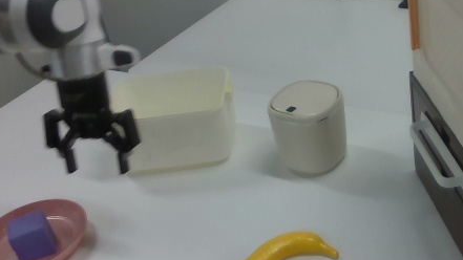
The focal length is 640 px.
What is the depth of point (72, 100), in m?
0.968
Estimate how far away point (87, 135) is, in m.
1.015
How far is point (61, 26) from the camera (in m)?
0.859
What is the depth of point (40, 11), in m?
0.833
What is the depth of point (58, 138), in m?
1.048
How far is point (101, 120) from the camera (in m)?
1.001
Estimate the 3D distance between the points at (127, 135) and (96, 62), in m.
0.123
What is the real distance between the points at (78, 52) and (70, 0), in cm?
9.4
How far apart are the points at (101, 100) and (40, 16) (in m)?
0.186
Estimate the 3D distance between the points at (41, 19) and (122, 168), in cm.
28.3
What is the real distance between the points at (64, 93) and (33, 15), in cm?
16.9
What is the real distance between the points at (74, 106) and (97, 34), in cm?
11.6
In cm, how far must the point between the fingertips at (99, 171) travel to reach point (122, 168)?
5.1
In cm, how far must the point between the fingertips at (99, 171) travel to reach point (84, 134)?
6.9
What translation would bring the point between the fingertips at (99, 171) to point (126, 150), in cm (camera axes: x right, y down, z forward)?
5.4, -3.5, -3.1
